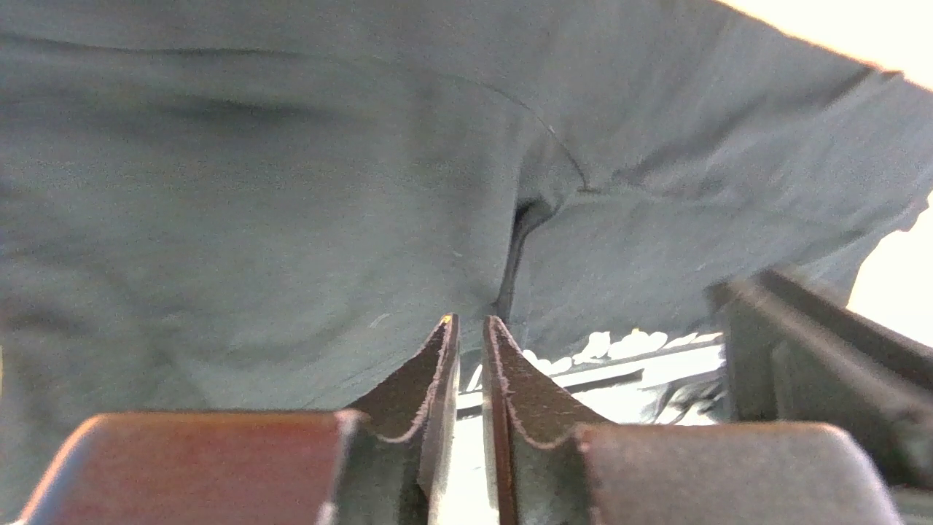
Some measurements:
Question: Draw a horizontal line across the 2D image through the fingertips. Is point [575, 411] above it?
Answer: no

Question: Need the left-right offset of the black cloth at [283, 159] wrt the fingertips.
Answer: 7.1 cm left

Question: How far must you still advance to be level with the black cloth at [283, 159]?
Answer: approx. 6.2 cm

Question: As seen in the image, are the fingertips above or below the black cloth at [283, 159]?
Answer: below

